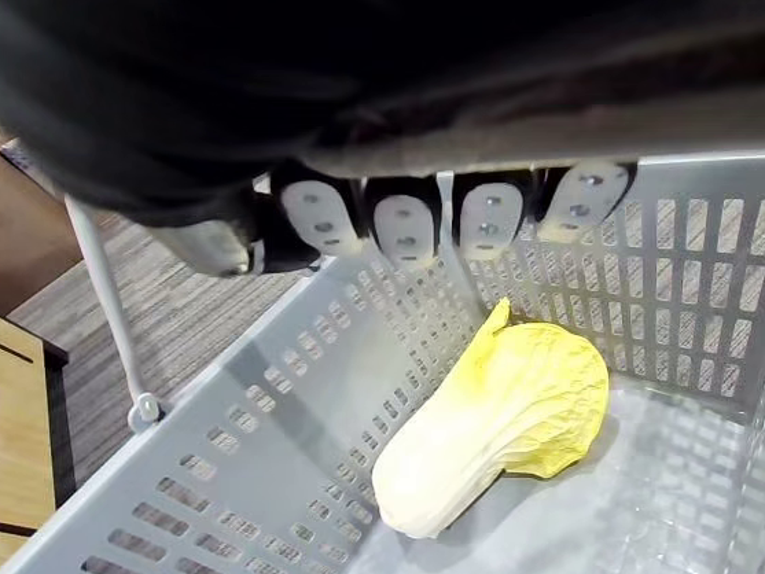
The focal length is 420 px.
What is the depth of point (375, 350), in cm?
27.9
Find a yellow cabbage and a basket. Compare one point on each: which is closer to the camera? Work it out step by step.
Yellow cabbage: at (493, 430), depth ≈ 26.9 cm
Basket: at (746, 272), depth ≈ 20.8 cm
Depths: 20.8 < 26.9
Answer: basket
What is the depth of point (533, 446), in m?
0.272
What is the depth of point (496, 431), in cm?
26.9
